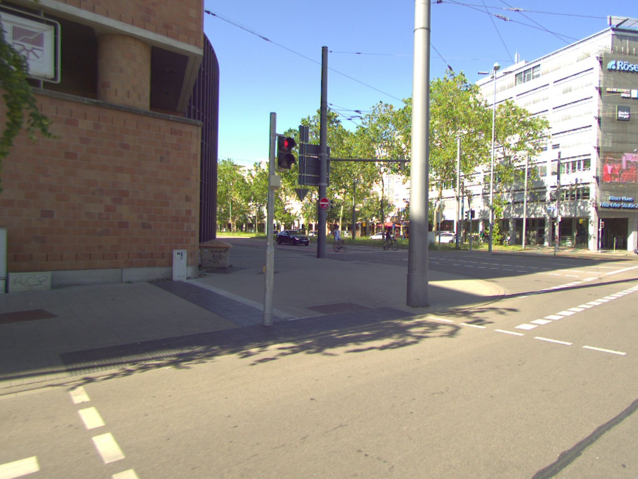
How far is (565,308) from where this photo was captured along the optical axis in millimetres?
8956

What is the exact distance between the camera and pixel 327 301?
933 centimetres

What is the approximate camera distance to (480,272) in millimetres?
17149

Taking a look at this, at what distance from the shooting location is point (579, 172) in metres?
49.4

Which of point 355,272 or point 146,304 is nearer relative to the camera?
point 146,304

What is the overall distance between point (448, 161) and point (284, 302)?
4546cm

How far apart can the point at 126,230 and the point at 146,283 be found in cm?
145

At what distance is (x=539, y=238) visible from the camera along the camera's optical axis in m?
57.9

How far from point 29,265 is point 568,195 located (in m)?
55.9

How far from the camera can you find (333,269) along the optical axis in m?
16.3

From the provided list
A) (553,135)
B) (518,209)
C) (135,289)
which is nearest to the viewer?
(135,289)

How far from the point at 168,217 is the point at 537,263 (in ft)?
60.6

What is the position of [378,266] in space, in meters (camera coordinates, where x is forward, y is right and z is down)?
(18.37, 2.64, 1.16)

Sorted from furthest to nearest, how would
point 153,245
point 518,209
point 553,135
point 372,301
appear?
point 518,209 > point 553,135 > point 153,245 > point 372,301

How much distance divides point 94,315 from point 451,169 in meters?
44.3

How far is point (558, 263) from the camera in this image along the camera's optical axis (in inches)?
853

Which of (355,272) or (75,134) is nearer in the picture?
(75,134)

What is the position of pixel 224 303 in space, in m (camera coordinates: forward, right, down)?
(8.82, -1.94, 1.27)

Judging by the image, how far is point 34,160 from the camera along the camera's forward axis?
10154 millimetres

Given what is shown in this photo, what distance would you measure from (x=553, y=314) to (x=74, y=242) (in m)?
11.1

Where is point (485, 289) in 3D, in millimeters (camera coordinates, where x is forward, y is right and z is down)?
(12064, 4834, 1386)

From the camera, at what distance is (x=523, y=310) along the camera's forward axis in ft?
28.6

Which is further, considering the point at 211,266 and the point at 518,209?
the point at 518,209
